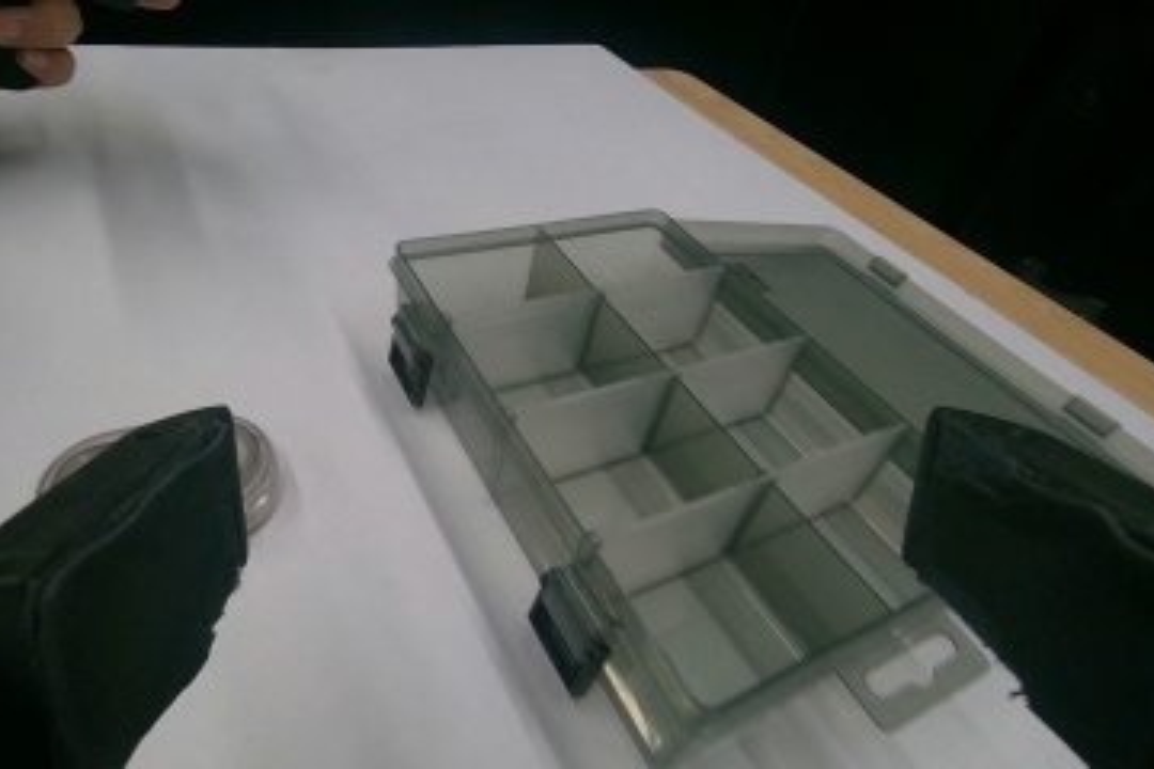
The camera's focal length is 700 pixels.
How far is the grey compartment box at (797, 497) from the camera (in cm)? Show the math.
Real span ≈ 21.1 cm
Endpoints: (540, 224), (966, 678)
Span in the image = √((966 - 540)² + (678 - 224)²) = 623 px
Depth = focal length × real span / span in the image = 700 × 21.1 / 623 = 23.7 cm
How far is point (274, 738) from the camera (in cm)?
17.2
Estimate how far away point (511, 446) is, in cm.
20.8
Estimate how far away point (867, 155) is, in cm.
139.5
